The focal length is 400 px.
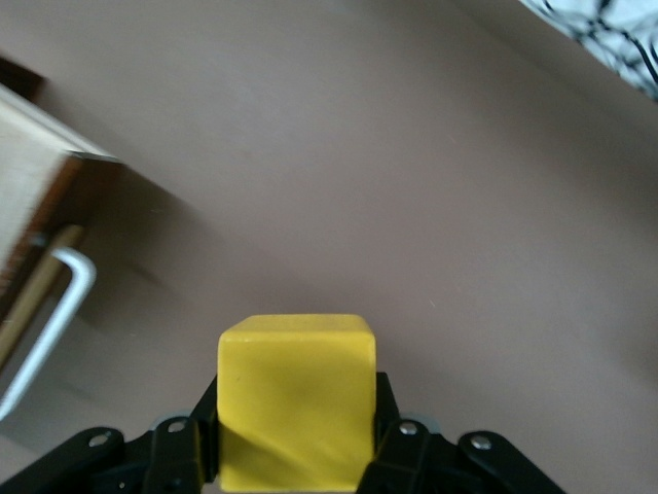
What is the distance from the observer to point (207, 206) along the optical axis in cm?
45.3

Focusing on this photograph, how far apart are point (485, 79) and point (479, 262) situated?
20.6cm

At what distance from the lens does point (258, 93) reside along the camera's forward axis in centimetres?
44.1

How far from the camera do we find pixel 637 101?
0.443 meters

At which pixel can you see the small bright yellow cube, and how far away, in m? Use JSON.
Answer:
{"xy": [297, 399], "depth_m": 0.118}

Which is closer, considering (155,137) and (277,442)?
(277,442)

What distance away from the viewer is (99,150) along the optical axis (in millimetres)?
438

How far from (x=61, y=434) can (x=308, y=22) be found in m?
0.566

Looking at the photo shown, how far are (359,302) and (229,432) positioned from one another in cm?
35.2

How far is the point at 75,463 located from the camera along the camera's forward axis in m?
0.100

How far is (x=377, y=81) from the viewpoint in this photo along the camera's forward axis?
44.0 cm

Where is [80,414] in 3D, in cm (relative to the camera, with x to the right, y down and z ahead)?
(-30.4, 20.1, 47.7)

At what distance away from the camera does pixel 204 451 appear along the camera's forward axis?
0.395 feet

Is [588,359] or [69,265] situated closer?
[69,265]

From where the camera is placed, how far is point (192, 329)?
467 millimetres

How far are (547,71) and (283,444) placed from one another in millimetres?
484

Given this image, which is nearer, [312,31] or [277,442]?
[277,442]

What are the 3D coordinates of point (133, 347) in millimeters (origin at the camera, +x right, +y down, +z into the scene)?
(-235, 117, 469)
